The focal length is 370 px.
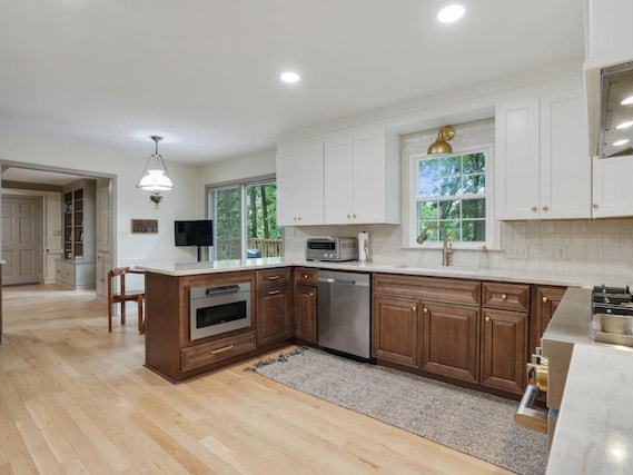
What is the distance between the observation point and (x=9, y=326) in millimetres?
4784

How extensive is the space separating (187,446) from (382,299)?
1849 mm

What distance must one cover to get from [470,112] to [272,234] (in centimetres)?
326

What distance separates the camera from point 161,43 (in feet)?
8.05

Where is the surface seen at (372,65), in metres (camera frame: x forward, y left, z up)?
(2.75, -0.41, 1.28)

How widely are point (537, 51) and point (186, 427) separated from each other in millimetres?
3374

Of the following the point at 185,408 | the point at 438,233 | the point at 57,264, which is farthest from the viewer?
the point at 57,264

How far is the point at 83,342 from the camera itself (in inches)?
161

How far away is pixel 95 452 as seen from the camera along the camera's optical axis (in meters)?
2.04

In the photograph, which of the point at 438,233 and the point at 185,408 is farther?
the point at 438,233

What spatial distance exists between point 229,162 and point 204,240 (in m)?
1.34

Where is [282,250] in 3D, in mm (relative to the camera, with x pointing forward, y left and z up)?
(5228, 485, -189)

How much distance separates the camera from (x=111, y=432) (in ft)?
7.36

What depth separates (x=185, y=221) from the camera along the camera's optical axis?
242 inches

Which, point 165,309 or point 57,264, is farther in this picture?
point 57,264

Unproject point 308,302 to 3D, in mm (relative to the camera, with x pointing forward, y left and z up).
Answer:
(3798, 79, -662)

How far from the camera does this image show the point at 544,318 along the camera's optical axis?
244cm

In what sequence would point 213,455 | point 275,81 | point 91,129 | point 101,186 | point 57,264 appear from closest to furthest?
1. point 213,455
2. point 275,81
3. point 91,129
4. point 101,186
5. point 57,264

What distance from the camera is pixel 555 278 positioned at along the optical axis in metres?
2.45

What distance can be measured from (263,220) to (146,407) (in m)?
3.50

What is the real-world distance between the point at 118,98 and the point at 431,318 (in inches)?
133

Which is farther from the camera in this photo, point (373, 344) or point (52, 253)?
point (52, 253)

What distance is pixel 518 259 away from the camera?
315 cm
